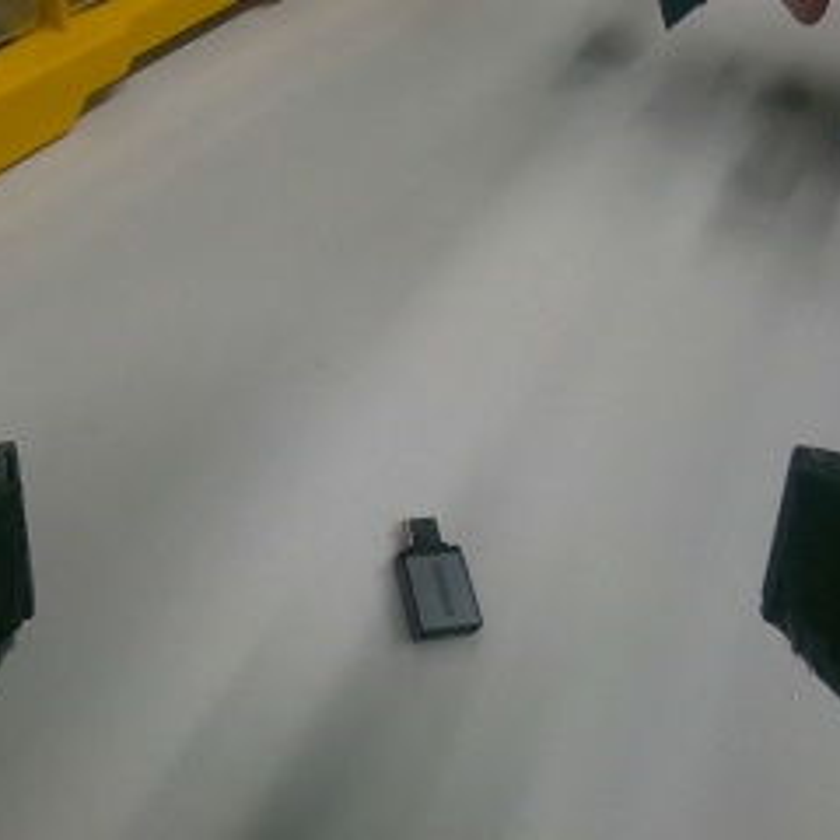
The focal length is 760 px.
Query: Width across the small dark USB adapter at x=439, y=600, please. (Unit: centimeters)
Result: 1.5
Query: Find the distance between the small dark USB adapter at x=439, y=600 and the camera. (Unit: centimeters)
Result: 16.0
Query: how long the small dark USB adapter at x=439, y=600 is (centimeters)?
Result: 2.6
